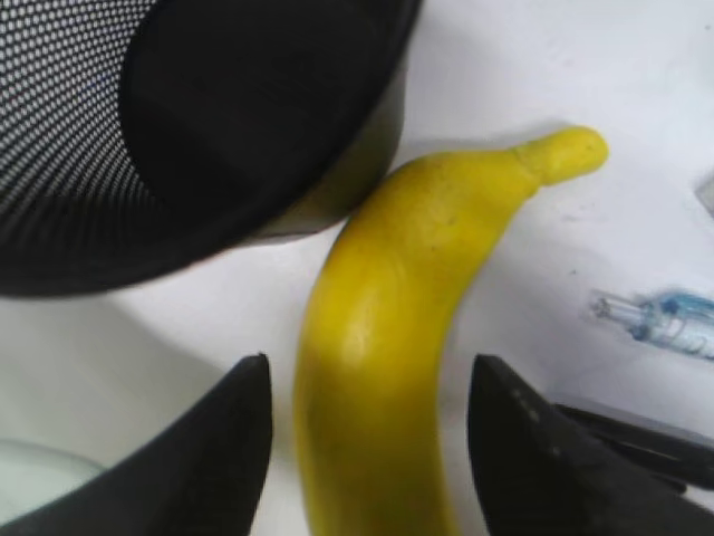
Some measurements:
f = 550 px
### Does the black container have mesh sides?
Yes, it has mesh sides.

### For a straight-on approach to the banana at <392, 313>, what lateral and vertical repositioning does the gripper need first? Use a full sentence.
You point straight at the banana at <392, 313> after moving 0.5 centimeters to the right and 1.8 centimeters up.

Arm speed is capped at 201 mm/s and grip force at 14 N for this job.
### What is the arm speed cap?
The arm speed is capped at 201 mm/s.

### How far does the pen holder at <169, 122> sit to either side of the jaws? Use a full sentence.
Relative to the jaws, the side-to-side position of the pen holder at <169, 122> is 5.4 centimeters to the left.

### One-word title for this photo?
Banana

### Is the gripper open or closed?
The gripper is open, with its two fingers apart.

### By how much should the gripper move forward to bring its tips level with the banana at <392, 313>? Use a full sentence.
For the fingertips to be even with the banana at <392, 313>, the arm must advance 0.9 centimeters.

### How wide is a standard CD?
A standard CD is 12 centimeters across.

